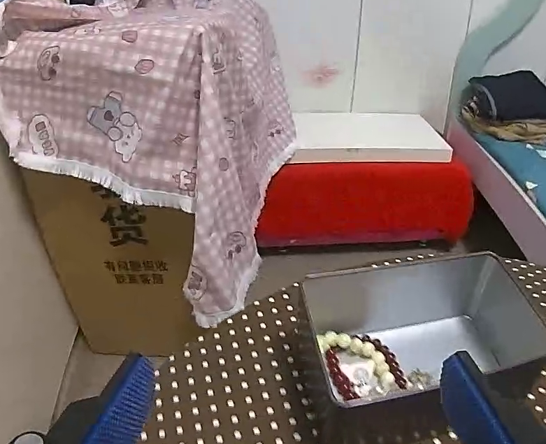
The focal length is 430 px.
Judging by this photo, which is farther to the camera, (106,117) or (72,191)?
(72,191)

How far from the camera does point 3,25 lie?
2.139ft

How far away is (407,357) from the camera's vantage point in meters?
0.29

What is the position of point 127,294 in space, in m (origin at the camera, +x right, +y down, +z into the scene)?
(-0.358, 0.174, 1.010)

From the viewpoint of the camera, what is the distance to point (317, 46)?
4.600 feet

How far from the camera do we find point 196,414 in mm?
258

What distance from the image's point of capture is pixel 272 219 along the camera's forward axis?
1348mm

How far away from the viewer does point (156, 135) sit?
27.95 inches

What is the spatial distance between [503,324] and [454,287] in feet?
0.15

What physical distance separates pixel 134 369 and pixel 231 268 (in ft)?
2.28

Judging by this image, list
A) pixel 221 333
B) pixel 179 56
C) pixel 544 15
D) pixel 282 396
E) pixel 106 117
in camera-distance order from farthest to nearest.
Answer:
pixel 544 15, pixel 106 117, pixel 179 56, pixel 221 333, pixel 282 396

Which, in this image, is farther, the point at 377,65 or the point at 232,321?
the point at 377,65

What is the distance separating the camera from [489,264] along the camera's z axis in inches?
11.08

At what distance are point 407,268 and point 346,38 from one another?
1.31 m

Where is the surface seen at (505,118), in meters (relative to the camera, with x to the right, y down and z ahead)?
(0.758, -0.351, 1.249)

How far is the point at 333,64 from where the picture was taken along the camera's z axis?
1442 millimetres

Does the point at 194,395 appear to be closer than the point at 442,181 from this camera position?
Yes

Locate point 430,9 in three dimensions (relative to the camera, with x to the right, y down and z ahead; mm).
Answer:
(539, -754, 1317)

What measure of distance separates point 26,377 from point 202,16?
84.5cm

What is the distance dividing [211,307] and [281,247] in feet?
2.36

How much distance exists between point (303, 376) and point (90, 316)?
941mm

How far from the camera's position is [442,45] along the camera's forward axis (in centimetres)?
139.5

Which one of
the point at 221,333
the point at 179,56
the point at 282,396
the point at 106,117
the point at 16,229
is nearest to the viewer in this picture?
the point at 282,396
